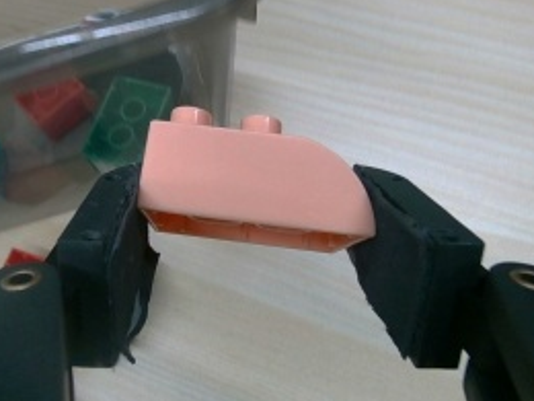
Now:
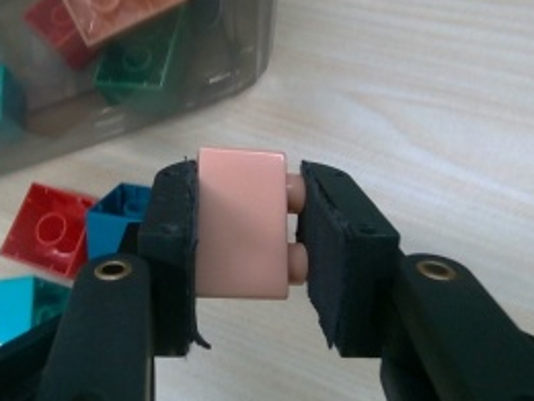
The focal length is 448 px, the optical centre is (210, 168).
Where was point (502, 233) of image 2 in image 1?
hidden
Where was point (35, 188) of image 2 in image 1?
[15, 252]
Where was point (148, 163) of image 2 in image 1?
hidden
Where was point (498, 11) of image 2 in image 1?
[421, 101]
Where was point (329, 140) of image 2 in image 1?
hidden
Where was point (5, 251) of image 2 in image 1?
out of view
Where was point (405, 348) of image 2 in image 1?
on the gripper
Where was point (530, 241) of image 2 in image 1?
hidden
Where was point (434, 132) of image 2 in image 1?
hidden
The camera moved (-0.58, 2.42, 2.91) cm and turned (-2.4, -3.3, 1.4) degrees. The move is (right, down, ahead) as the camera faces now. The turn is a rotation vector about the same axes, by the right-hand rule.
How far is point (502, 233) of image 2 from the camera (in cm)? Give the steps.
In image 1: hidden, so can't triangulate
Depth by eye ~ 17.1 cm
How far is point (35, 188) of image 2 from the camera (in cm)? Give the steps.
In image 1: (15, 252)
Lens distortion: small
With the camera's turn undone = (15, 252) rotated by (2.4, 3.3, -1.4) degrees = (48, 235)
Parallax in y = 235 - 188 = 47 px
Pixels from centre = 235 - 168 = 67 px
Depth = (focal length * move down - pixels from centre * move ahead) / parallax = (448 * 2.42 - 67 * 2.91) / 47 = (1084.16 - 194.97) / 47 = 889.19 / 47 = 18.9 cm
